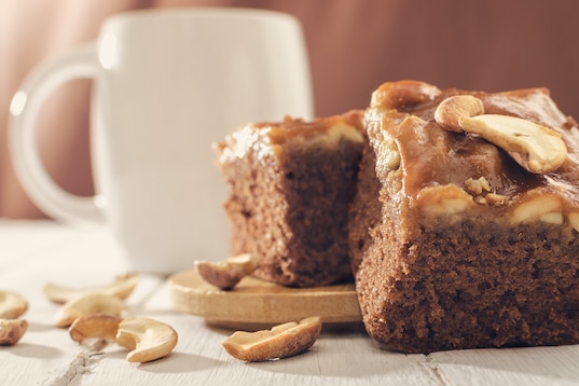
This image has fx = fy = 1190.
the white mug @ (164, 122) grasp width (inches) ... 4
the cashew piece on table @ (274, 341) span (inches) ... 1
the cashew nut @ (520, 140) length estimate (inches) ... 1
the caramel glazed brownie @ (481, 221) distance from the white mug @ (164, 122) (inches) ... 7
